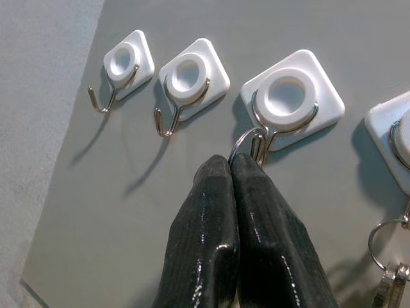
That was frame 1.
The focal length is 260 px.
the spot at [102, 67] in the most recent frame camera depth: 21.4cm
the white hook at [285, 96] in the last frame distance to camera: 12.9cm
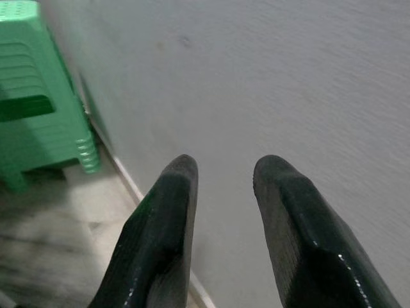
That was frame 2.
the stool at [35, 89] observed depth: 81.9cm
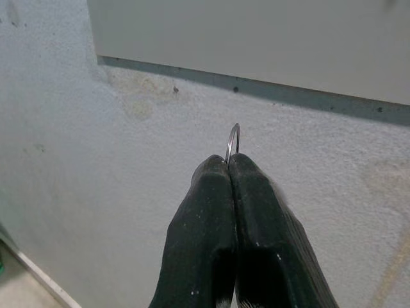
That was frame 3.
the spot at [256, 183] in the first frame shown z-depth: 7.4cm
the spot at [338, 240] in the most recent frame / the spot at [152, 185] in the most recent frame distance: 18.2cm
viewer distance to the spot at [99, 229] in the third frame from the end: 19.3cm
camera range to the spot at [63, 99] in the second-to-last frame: 86.6cm
